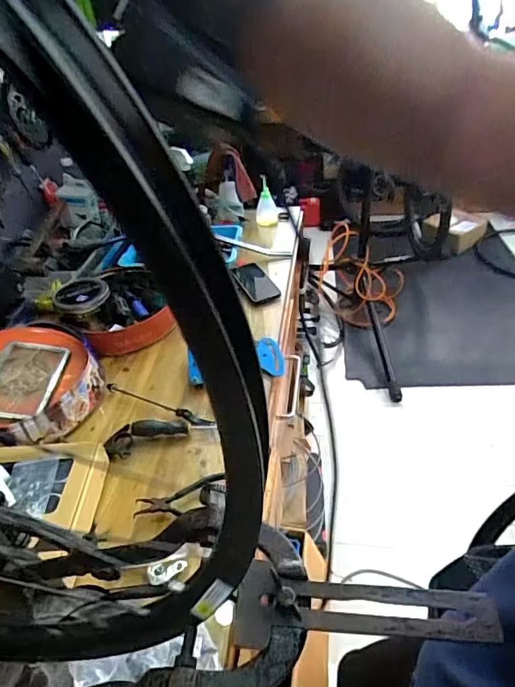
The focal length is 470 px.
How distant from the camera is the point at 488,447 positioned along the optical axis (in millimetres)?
2001

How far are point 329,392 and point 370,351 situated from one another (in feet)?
1.22

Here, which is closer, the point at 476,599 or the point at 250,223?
the point at 476,599

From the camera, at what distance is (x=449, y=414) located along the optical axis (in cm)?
202.8

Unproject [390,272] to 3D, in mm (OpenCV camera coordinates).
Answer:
(743, -397, 2643)

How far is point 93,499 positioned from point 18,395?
28.2 centimetres

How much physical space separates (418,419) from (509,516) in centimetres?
99.7

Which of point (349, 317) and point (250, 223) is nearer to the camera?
point (250, 223)

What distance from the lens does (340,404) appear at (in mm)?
1989

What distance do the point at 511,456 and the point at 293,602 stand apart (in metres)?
2.04

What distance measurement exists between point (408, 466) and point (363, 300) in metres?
0.90

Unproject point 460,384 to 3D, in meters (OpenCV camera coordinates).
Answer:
(0.889, 0.179, 2.077)

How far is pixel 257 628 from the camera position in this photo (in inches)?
10.87

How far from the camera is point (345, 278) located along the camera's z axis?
2.60 metres

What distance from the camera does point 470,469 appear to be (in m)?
1.98

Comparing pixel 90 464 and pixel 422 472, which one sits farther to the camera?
pixel 422 472

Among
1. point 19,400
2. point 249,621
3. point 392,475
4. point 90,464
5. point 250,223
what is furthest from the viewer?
point 392,475

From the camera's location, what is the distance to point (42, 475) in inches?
29.26

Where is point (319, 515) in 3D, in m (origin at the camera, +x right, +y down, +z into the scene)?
(0.158, 0.439, 1.210)

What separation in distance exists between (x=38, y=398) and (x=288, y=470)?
0.62m

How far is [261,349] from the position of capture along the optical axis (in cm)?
101.4

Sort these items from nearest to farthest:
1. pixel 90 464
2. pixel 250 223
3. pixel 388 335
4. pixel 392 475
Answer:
pixel 90 464 < pixel 250 223 < pixel 392 475 < pixel 388 335

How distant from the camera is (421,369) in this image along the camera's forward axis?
2178 mm
